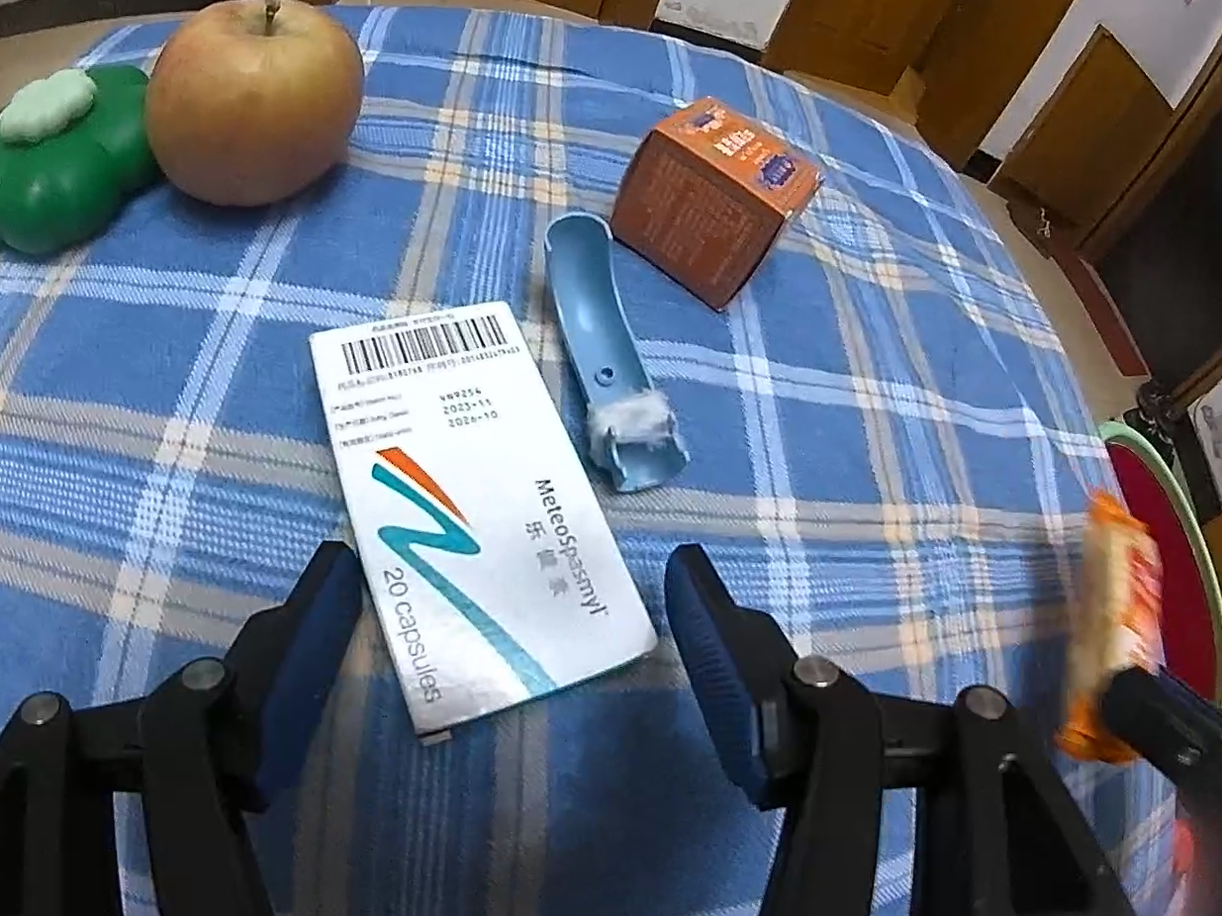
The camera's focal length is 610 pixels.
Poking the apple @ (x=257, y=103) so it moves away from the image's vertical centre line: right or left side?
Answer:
right
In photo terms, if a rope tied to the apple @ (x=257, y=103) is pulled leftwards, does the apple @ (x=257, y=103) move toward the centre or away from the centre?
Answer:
away from the centre
